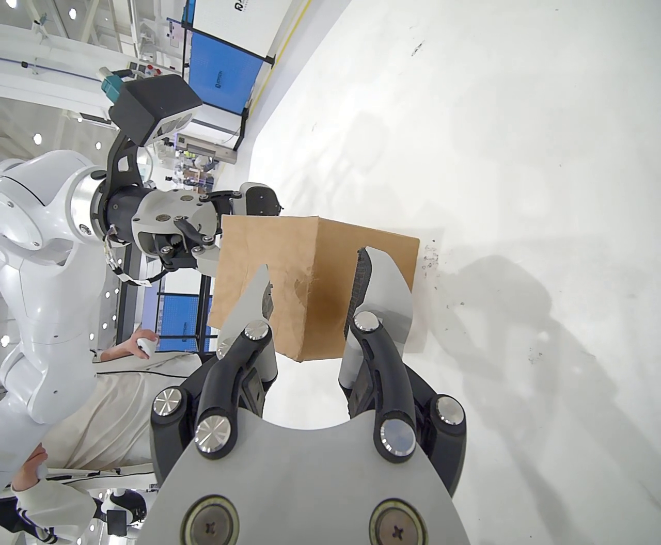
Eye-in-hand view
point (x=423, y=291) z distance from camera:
16.4 cm
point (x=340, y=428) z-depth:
6.2 cm
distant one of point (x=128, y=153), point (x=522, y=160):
Point (x=128, y=153)
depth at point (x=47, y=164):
23.0 cm
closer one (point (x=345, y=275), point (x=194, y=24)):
Point (x=345, y=275)
